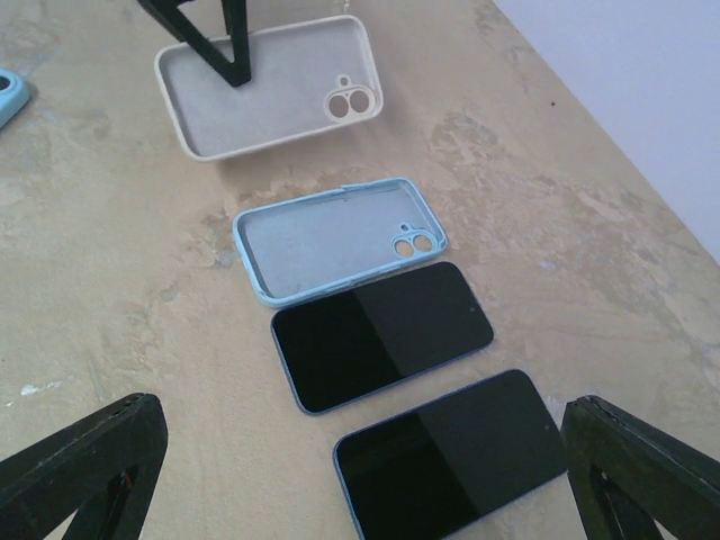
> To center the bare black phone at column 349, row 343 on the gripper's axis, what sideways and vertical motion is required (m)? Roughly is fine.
0.01 meters to the left and 0.10 meters down
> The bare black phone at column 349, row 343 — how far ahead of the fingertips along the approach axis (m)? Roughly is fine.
0.16 meters
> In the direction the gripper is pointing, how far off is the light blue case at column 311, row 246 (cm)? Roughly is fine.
22 centimeters
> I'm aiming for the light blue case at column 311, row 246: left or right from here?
left
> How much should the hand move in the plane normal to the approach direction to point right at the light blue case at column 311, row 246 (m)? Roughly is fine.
0.04 meters to the left and 0.05 meters down
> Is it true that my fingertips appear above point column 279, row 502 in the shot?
yes
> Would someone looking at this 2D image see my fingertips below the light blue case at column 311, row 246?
yes
